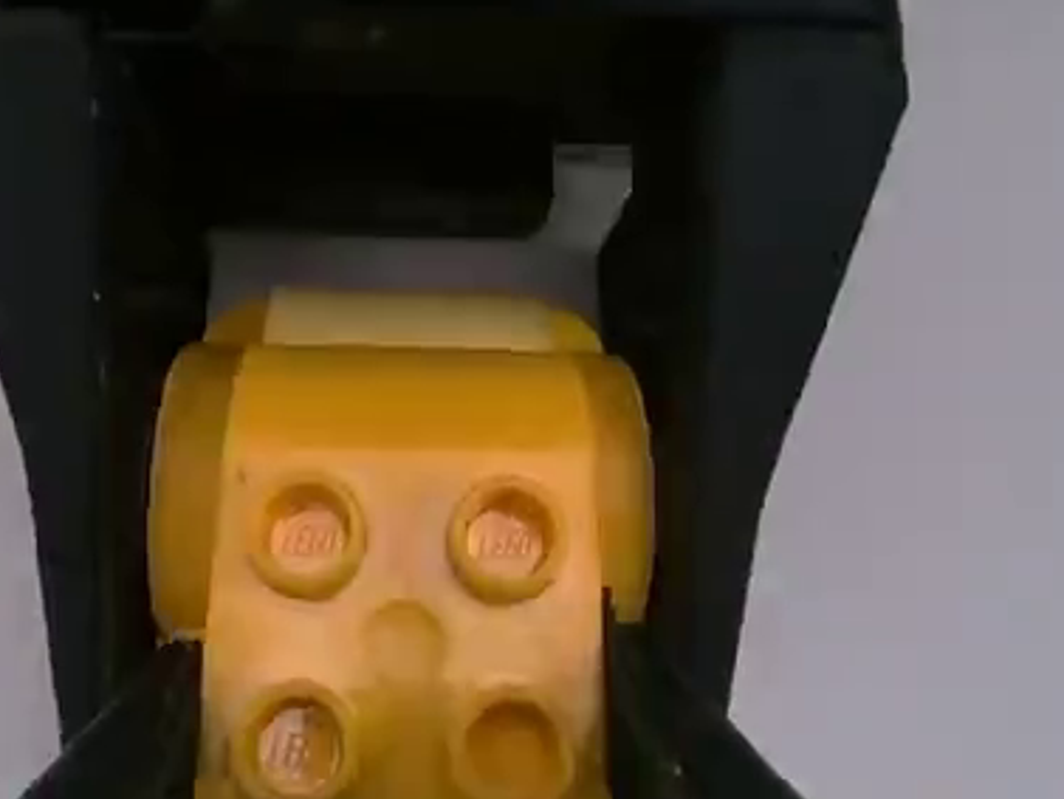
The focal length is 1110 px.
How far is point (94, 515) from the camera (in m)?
0.111
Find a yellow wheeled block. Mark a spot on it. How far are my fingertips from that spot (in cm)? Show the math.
Where the fingertips would meet: pixel (405, 693), depth: about 9.5 cm
Yellow wheeled block: pixel (404, 492), depth: about 9.4 cm
Forward = object depth - fingertip depth = 9.4 - 9.5 = -0.1 cm
Right of the fingertips: about 0.0 cm
Down from the fingertips: about -1.7 cm
Distance = sqrt(forward^2 + right^2 + down^2) = sqrt((-0.1)^2 + 0.0^2 + (-1.7)^2) = 1.7 cm
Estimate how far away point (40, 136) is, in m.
0.109
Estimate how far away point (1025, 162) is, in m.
0.183
